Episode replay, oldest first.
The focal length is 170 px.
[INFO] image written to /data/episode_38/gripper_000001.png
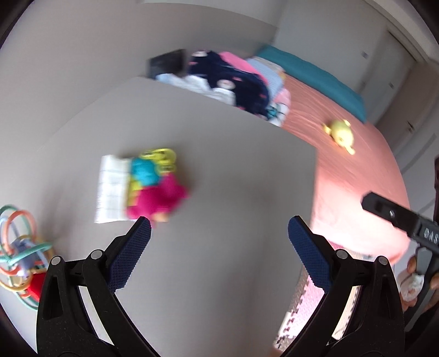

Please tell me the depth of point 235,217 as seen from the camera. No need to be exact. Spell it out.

Twenty centimetres.

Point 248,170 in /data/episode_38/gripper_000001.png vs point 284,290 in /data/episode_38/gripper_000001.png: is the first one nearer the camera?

No.

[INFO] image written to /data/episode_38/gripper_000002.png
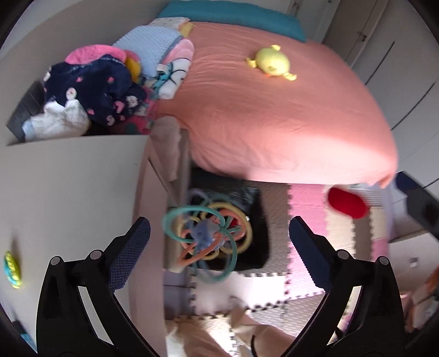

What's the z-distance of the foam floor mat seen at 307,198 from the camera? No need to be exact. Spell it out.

Ninety-eight centimetres.

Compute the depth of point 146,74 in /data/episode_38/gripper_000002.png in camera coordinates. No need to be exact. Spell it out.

Forty-eight centimetres.

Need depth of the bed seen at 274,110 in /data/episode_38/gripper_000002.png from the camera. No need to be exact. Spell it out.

Sixty-two centimetres.

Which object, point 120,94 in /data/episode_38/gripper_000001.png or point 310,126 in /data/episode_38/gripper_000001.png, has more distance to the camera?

Point 310,126 in /data/episode_38/gripper_000001.png.

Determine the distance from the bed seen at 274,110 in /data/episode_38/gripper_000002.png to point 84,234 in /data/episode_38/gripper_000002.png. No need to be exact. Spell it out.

Sixty-nine centimetres.

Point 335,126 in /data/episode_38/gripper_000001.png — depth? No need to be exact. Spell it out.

Eighty-eight centimetres.

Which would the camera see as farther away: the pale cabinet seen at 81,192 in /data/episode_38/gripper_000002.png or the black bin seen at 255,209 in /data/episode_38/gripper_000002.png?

The black bin.

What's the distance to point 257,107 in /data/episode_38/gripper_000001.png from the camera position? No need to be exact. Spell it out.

Forty-seven centimetres.

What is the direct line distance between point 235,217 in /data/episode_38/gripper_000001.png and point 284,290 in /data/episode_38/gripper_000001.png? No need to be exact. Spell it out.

Eleven centimetres.

